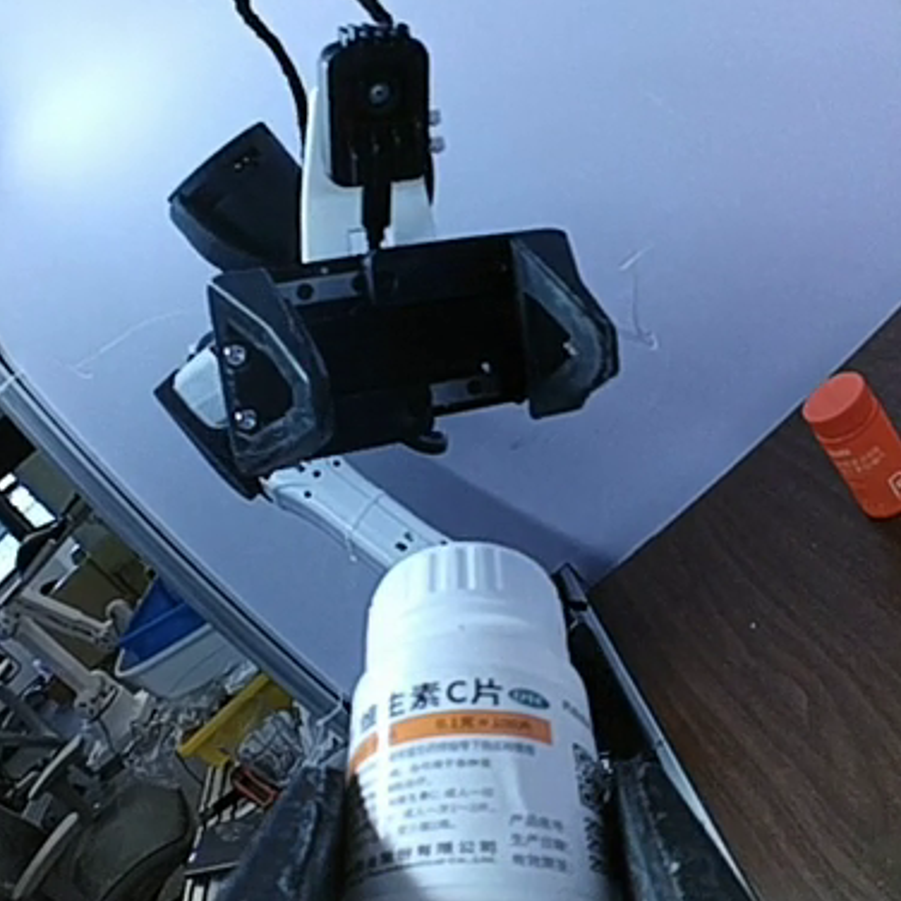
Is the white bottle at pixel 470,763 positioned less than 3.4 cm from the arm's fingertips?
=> yes
